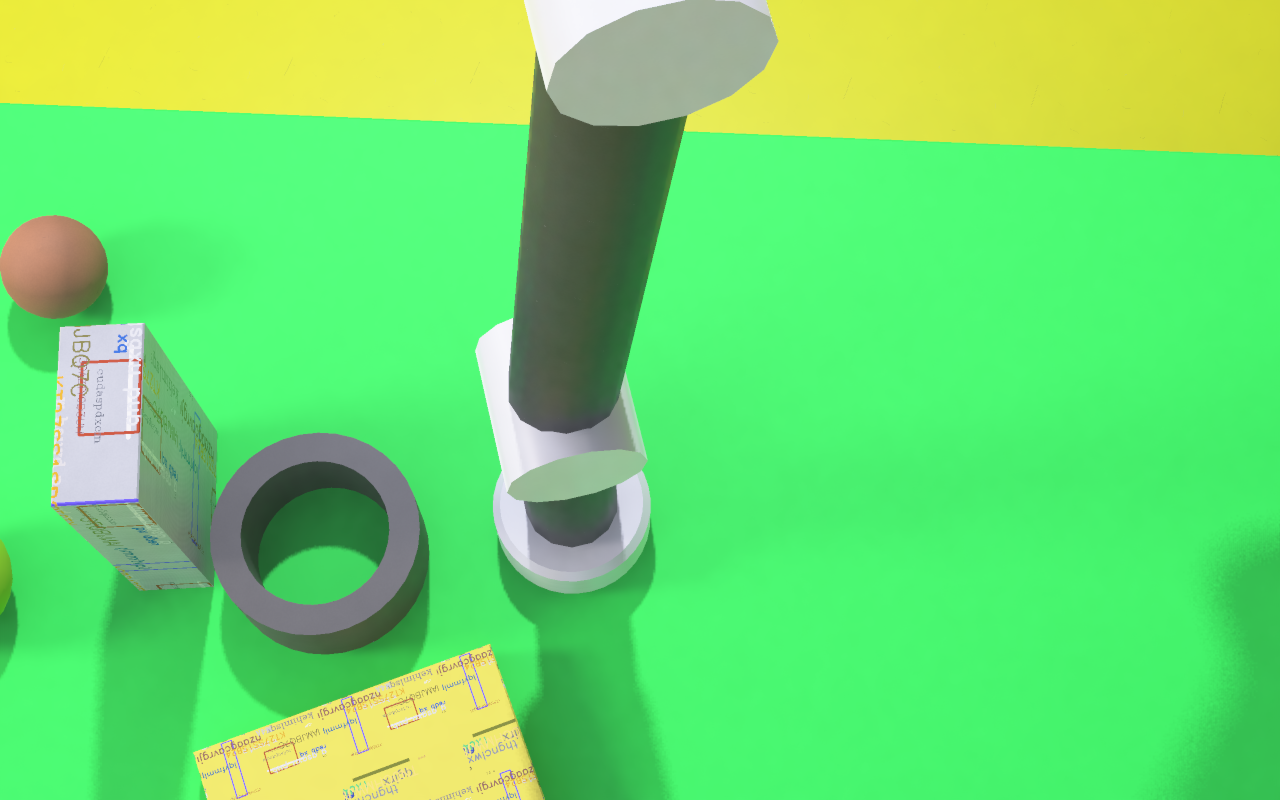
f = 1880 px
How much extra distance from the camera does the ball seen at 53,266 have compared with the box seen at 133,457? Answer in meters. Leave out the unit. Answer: 0.150
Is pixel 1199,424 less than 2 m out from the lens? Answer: yes
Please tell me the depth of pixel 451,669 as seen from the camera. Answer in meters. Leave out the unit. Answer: 0.960
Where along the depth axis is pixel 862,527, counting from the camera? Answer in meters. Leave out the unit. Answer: 1.012
